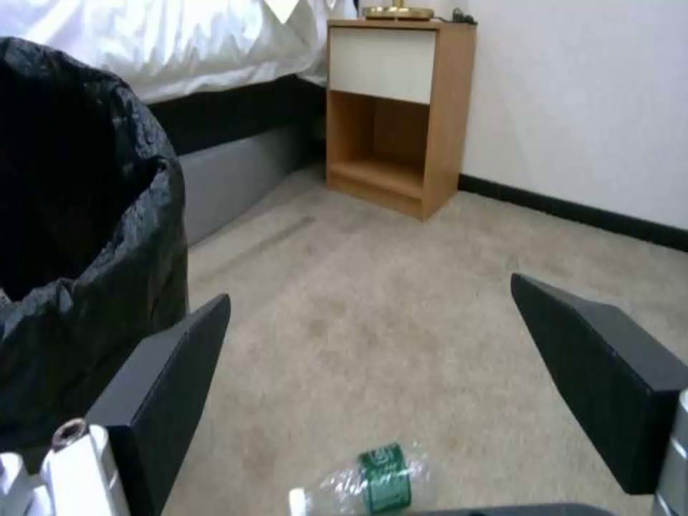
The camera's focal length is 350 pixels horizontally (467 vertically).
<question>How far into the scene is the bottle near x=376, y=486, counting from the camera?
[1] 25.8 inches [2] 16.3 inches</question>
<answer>2</answer>
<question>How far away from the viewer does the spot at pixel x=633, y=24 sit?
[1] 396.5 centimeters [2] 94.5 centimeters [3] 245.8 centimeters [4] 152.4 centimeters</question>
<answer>2</answer>
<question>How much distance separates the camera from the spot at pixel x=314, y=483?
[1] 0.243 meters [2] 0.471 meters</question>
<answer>2</answer>
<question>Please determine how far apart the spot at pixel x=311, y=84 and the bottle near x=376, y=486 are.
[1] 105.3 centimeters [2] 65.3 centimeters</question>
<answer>1</answer>
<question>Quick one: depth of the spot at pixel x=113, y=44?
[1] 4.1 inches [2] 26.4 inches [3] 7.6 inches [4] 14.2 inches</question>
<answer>2</answer>
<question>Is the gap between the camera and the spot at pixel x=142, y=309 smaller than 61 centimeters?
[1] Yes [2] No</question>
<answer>1</answer>
